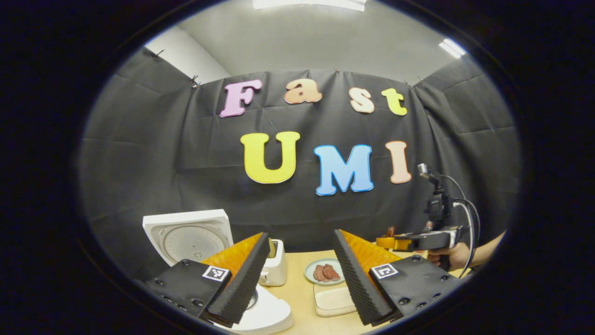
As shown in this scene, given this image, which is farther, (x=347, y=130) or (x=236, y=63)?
(x=236, y=63)

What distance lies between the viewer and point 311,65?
1.818 meters

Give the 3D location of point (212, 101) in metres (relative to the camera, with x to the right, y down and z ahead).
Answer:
(-0.632, -0.573, 0.846)

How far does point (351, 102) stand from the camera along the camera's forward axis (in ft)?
2.665

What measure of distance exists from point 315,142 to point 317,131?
0.071 meters

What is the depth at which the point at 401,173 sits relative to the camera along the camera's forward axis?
2.555 feet

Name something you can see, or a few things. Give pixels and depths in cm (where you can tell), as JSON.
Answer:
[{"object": "cooker lid", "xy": [188, 237], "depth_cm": 26.2}, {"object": "spoon", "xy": [390, 231]}, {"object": "white rectangular dish", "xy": [332, 300]}]

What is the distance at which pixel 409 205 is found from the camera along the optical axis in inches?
29.95

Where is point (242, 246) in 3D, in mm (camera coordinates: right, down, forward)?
(-51, 78, 112)

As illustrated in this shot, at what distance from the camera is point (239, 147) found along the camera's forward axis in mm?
812

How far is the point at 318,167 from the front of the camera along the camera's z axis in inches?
31.64

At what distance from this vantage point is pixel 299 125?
835 millimetres

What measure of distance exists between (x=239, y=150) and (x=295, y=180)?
0.382 meters

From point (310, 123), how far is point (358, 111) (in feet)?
1.045

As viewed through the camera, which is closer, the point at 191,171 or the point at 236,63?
the point at 191,171

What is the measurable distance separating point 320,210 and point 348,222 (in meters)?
0.197

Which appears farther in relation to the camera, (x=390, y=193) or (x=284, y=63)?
(x=284, y=63)

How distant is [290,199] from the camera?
798mm
